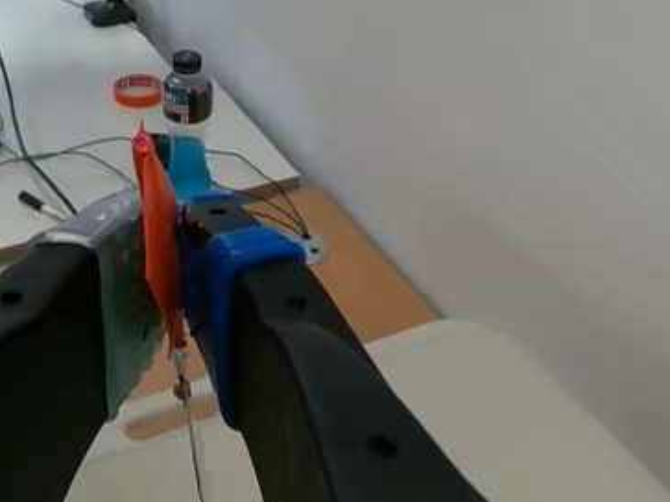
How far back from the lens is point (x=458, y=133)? Its depth is about 83.1 cm.
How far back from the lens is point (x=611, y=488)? Its depth is about 54.0 cm.
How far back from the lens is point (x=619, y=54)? Its depth is about 63.2 cm.
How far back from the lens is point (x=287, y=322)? Its depth is about 8.8 cm.
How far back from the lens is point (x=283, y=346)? Its depth is about 8.3 cm.
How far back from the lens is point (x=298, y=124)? Its depth is about 114.6 cm.
